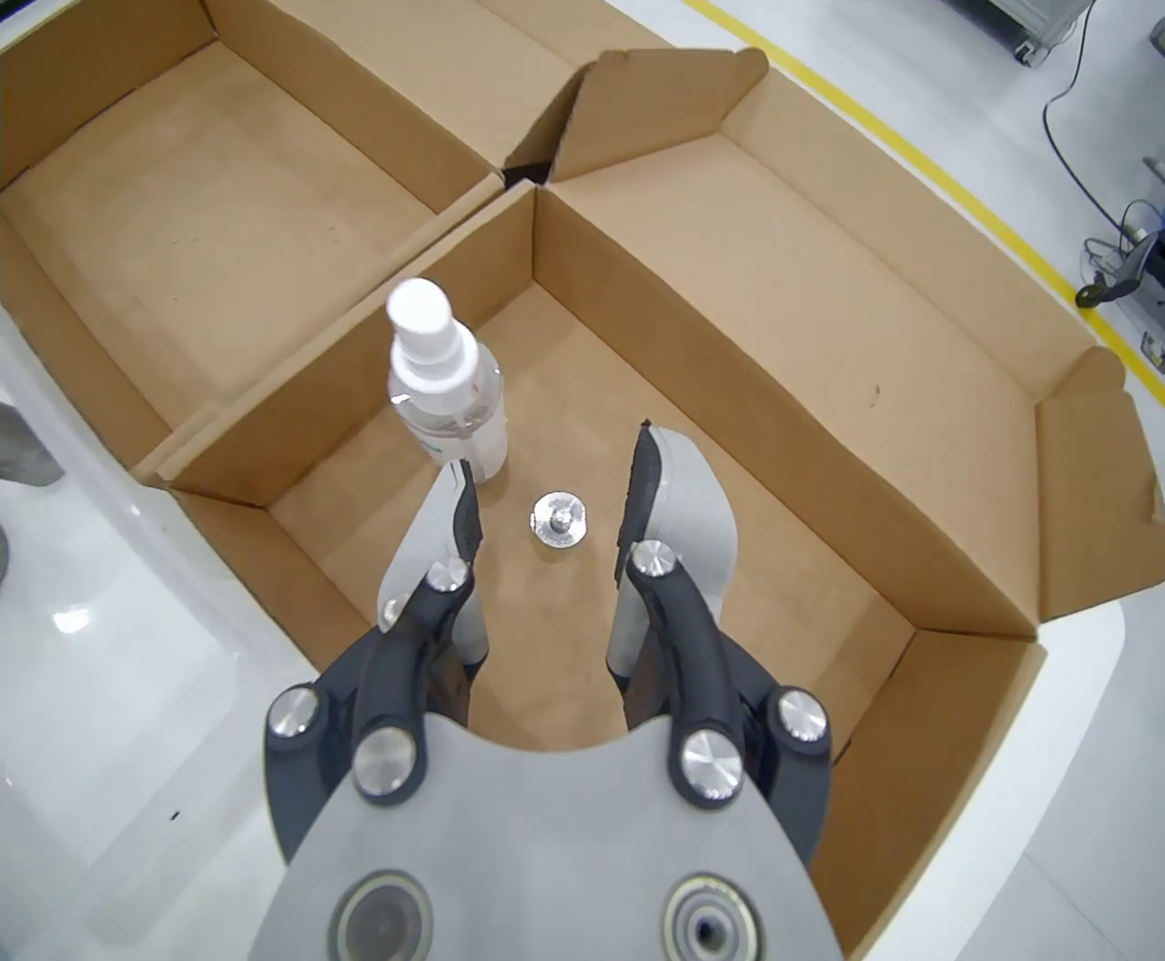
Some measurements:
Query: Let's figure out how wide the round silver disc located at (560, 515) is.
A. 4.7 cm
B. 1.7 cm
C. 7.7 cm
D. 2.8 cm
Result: D.
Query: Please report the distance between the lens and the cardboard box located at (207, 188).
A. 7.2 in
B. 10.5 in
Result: B.
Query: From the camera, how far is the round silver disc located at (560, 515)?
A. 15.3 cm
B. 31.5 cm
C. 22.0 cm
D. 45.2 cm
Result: C.
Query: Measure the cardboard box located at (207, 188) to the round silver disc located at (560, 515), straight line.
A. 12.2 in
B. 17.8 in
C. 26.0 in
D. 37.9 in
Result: A.
